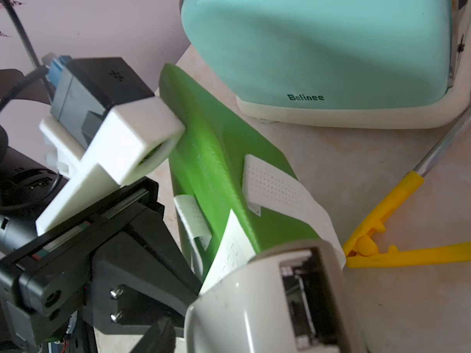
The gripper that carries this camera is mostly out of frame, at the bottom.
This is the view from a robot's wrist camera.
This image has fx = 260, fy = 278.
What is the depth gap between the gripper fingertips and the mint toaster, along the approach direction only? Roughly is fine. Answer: approx. 18 centimetres
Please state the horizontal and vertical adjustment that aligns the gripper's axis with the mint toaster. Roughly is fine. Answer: right by 8 centimetres and up by 9 centimetres
